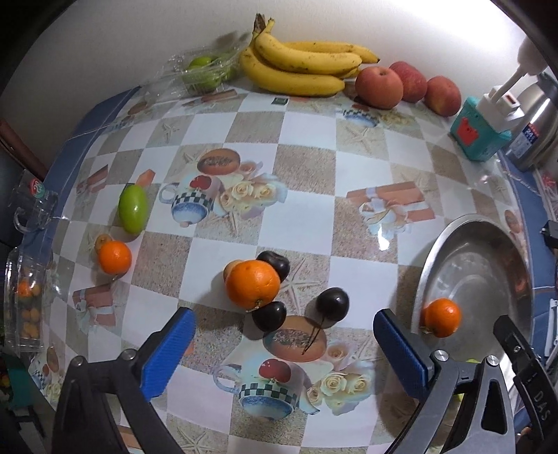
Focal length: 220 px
**Question:** depth from camera for point (243, 364)
Measure in inches.
**Answer:** 6.2 inches

**Question:** how far away is point (151, 241) from point (149, 358)
Measure in inches.
**Answer:** 6.6 inches

**Question:** From this vantage point, how far off is point (151, 241)? Measure in inches.
**Answer:** 7.7 inches

**Question:** Can you see whether point (149, 358) or point (402, 278) is farther from the camera?
**Answer:** point (402, 278)

